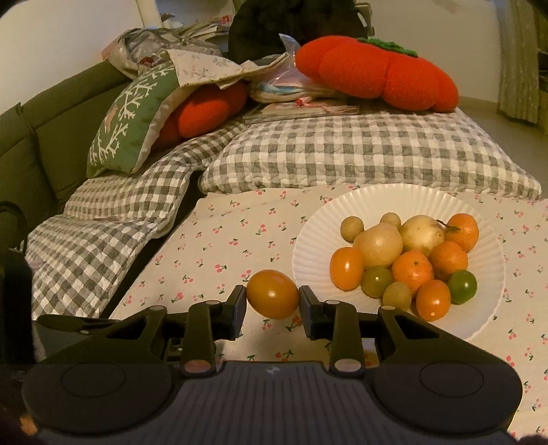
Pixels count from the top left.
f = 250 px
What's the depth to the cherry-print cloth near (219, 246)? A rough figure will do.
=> About 0.34 m
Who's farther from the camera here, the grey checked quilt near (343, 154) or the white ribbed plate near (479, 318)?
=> The grey checked quilt
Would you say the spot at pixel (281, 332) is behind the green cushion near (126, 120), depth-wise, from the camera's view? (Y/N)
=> N
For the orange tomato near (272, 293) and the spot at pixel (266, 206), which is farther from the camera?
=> The spot at pixel (266, 206)
